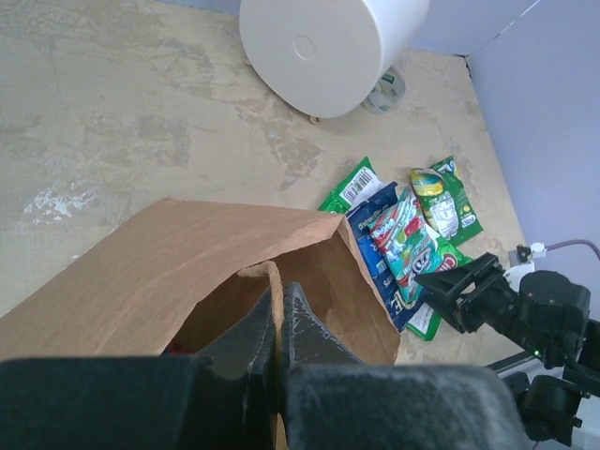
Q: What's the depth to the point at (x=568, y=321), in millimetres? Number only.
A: 414
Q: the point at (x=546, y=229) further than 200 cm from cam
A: No
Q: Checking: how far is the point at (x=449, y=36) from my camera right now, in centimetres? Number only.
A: 85.3
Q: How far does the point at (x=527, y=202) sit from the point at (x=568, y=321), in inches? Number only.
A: 20.6
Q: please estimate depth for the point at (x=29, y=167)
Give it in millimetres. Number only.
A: 450
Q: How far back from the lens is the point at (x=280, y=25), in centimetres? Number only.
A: 51.3
